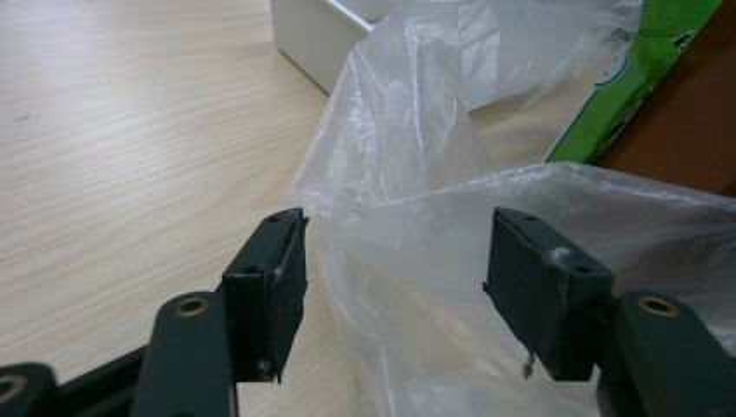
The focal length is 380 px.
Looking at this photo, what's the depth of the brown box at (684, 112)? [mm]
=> 126mm.
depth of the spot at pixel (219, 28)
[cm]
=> 37.6cm.
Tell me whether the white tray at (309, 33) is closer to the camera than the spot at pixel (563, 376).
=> No.
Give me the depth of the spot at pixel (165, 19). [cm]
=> 37.4cm.
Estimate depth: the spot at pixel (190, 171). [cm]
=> 24.0cm.
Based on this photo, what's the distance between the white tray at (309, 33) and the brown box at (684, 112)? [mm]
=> 255mm.
